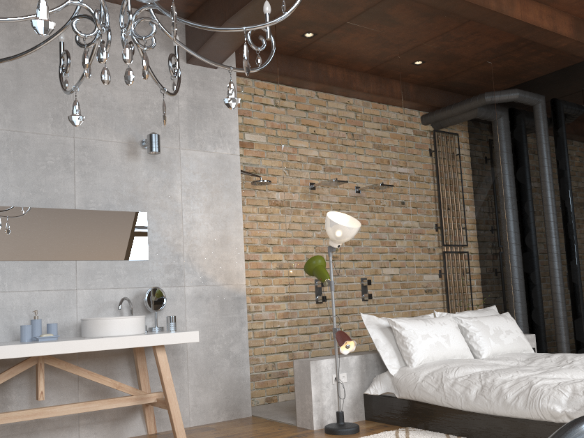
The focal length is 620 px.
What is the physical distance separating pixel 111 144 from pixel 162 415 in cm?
212

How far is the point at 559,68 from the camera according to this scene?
7015 mm

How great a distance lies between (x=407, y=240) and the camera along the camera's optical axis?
18.4 ft

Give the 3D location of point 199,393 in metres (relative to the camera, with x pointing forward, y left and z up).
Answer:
(4.88, 0.73, -1.39)

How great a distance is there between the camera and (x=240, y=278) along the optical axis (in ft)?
17.2

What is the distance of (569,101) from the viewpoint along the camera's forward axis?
6956 mm

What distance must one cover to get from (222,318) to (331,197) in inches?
53.0

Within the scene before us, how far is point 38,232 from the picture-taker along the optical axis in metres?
4.31

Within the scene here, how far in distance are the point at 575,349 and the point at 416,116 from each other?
317 cm

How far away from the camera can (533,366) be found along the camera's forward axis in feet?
14.3

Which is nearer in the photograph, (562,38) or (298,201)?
(298,201)

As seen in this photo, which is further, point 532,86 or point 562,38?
point 532,86

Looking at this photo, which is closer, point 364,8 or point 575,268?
point 364,8

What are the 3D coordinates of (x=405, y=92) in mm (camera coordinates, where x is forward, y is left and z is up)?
(5852, -1054, 1181)

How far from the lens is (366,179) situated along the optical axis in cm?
540

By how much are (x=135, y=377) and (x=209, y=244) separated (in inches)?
48.0

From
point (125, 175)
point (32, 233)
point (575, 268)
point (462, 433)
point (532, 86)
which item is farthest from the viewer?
point (532, 86)

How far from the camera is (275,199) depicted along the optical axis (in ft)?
20.1

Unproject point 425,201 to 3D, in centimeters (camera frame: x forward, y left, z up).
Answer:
(581, -125, 16)

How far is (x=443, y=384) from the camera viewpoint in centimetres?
419

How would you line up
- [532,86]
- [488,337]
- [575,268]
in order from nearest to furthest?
1. [488,337]
2. [575,268]
3. [532,86]

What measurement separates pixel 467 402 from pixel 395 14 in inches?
130

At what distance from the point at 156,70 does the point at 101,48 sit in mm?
2890
